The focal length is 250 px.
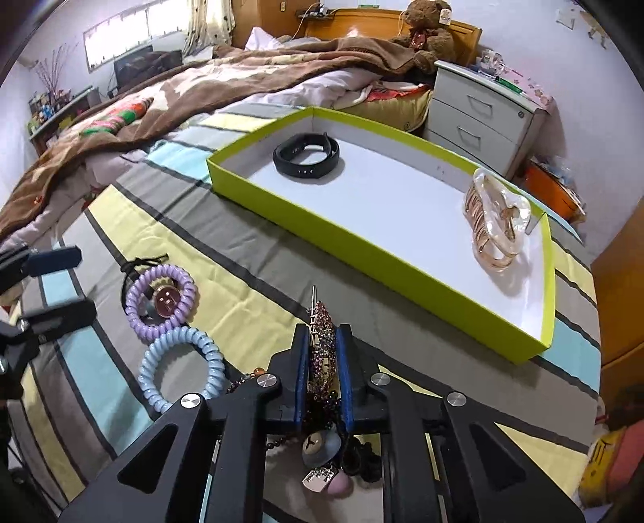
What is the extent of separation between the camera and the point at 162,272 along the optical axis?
5.62 inches

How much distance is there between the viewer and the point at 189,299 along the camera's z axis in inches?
5.39

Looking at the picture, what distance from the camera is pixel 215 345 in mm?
122

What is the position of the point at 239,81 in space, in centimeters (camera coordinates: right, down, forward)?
(-27.3, -63.8, 62.8)

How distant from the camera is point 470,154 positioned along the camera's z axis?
73.0 cm

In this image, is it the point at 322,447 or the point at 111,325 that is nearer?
the point at 322,447

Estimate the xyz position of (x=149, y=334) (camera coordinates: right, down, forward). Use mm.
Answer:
(-103, 39, 121)

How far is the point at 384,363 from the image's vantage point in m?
0.124

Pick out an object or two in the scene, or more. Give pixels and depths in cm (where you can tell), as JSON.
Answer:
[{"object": "lime-green tray", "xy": [403, 274], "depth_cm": 12.8}, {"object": "sparkly rhinestone hair clip", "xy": [322, 322], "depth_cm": 12.7}, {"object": "black wristband", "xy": [307, 159]}]

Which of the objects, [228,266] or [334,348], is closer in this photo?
[334,348]

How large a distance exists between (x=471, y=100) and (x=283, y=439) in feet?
3.248

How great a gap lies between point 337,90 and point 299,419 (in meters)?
0.775

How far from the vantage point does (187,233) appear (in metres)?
0.172

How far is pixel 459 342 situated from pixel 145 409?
7.58 inches

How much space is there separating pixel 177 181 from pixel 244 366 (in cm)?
19.9

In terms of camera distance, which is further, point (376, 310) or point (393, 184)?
point (393, 184)

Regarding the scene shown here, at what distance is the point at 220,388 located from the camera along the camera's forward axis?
0.362ft

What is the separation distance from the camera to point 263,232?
0.566ft
